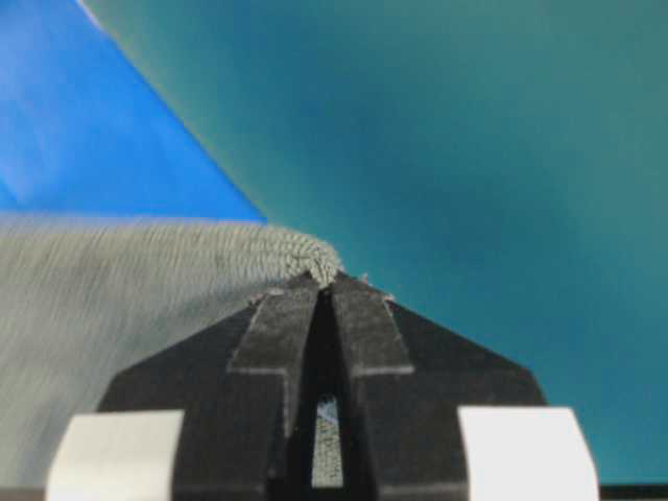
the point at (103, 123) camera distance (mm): 519
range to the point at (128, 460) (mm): 77
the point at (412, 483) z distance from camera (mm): 75
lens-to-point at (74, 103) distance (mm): 526
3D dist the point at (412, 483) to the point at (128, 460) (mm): 32
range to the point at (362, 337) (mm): 105
